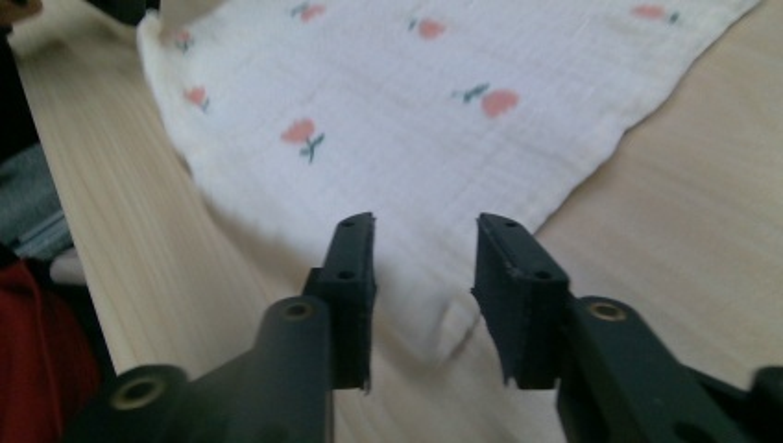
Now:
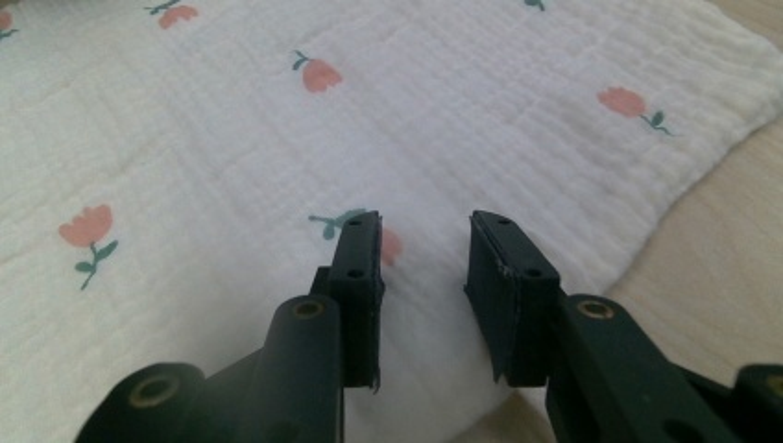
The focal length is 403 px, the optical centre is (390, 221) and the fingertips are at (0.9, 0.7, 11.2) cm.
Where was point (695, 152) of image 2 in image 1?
[703, 30]
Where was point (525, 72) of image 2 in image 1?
[576, 5]
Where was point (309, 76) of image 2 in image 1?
[423, 29]
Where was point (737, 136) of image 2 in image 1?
[732, 18]
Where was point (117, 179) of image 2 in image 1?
[307, 106]
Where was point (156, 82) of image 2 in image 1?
[313, 47]
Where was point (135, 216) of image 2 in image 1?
[329, 122]
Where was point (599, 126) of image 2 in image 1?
[633, 27]
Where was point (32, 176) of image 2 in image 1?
[247, 110]
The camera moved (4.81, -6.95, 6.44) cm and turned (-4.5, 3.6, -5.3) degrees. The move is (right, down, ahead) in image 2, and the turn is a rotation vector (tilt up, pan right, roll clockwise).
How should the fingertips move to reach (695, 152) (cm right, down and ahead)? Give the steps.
Match in image 1: (703, 30)
Lens distortion: small
Corrected for the turn = (703, 30) rotated by (4.5, -3.6, 5.3) degrees = (692, 29)
Shift in y = 29 - 152 = -123 px
Pixels from centre = 29 - 221 = -192 px
Depth = (focal length * move down - pixels from centre * move ahead) / shift = (403 * (-6.95) - (-192) * 6.44) / (-123) = (-2800.85 - (-1236.48)) / (-123) = -1564.37 / (-123) = 12.7 cm
Right of the camera = (x - centre x) * depth / focal length = (695 - 390) * 12.7 / 403 = 9.6 cm
Down from the camera = (y - centre y) * depth / focal length = (152 - 221) * 12.7 / 403 = -2.2 cm
Offset = (right, down, depth) - fingertips = (9.6, -2.2, 12.7) - (0.9, 0.7, 11.2) = (8.7, -2.9, 1.5) cm
Between the fingers? no
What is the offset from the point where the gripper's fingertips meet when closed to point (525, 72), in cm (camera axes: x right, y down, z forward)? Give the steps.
Match in image 1: (576, 5)
Lens distortion: small
Corrected for the turn = (576, 5) rotated by (4.5, -3.6, 5.3) degrees = (574, -13)
Shift in y = -13 - 72 = -85 px
Pixels from centre = -13 - 221 = -234 px
Depth = (focal length * move down - pixels from centre * move ahead) / shift = (403 * (-6.95) - (-234) * 6.44) / (-85) = (-2800.85 - (-1506.96)) / (-85) = -1293.89 / (-85) = 15.2 cm
Right of the camera = (x - centre x) * depth / focal length = (525 - 390) * 15.2 / 403 = 5.1 cm
Down from the camera = (y - centre y) * depth / focal length = (72 - 221) * 15.2 / 403 = -5.6 cm
Offset = (right, down, depth) - fingertips = (5.1, -5.6, 15.2) - (0.9, 0.7, 11.2) = (4.2, -6.3, 4.0) cm
Between the fingers? no
